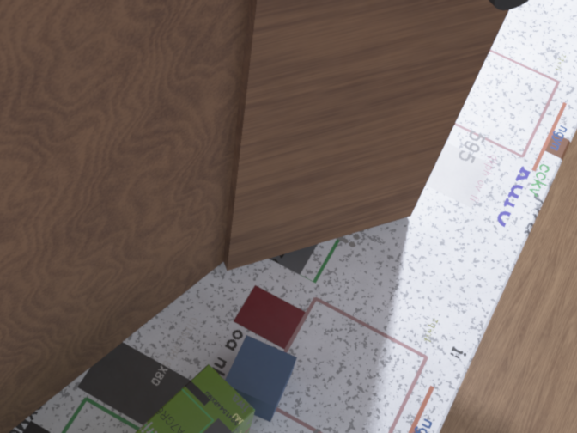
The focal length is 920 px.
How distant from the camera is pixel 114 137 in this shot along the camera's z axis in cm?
40.8

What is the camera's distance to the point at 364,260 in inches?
26.23

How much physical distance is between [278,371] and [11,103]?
0.30 metres

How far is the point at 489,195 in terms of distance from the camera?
2.308ft

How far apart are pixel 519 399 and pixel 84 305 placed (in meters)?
0.99

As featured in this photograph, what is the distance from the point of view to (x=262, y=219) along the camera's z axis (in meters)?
0.59

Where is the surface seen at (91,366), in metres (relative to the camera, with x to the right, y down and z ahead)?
(-0.131, 0.100, 0.607)

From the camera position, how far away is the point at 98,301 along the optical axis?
534mm

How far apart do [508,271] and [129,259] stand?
295 millimetres

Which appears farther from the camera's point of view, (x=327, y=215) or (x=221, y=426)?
(x=327, y=215)

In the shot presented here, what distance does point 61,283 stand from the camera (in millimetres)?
479

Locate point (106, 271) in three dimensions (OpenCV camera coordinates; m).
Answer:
(-0.102, 0.031, 0.511)

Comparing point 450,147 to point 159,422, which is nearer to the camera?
point 159,422

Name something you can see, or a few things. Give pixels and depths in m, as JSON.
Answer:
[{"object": "block", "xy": [261, 375], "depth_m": 0.581}]

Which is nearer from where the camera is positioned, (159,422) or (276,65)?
(276,65)

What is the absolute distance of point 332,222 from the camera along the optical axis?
0.64 meters

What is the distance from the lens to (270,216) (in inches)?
23.39

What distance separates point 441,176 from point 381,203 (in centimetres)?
8.6
